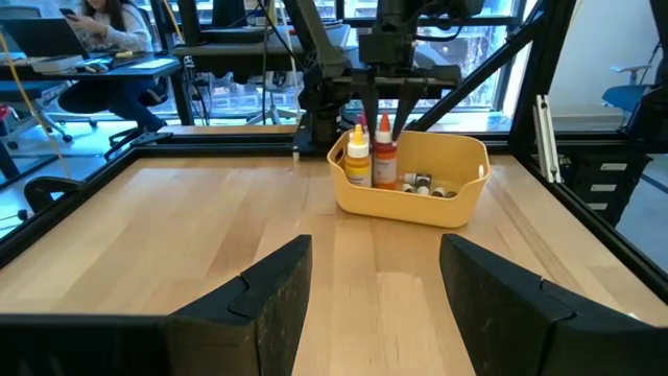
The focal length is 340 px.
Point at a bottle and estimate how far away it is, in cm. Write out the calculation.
Location: (358, 158)
Edges: (358, 125), (358, 185)
Size in the image = 185 - 125 = 60 px
Actual size: about 7.8 cm
Distance = focal length * actual size / size in the image = 340 * 7.8 / 60 = 44.2 cm
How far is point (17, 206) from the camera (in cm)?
206.3
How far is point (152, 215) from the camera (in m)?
0.478
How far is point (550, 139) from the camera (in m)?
0.559
